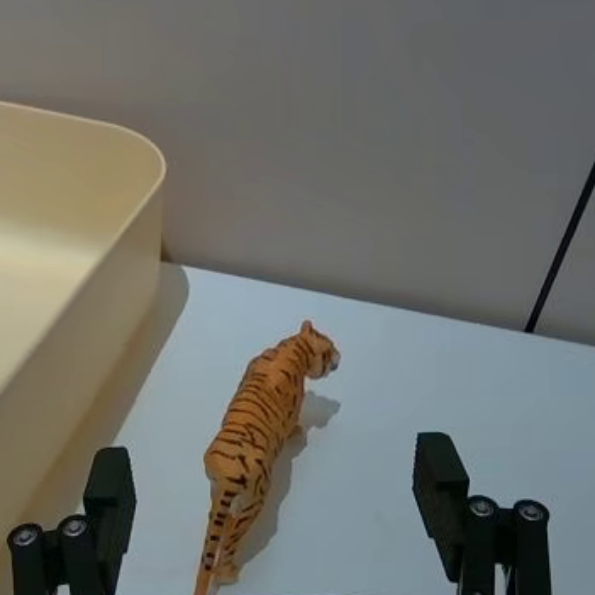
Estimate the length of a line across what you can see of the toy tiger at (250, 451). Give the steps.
True size ≈ 10.3 cm
Opposite edges: (200, 558), (311, 322)
Size in pixels = sqrt((311 - 200)^2 + (558 - 322)^2) = 261 px
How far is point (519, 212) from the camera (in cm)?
34.0
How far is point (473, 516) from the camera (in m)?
0.152
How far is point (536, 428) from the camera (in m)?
0.318
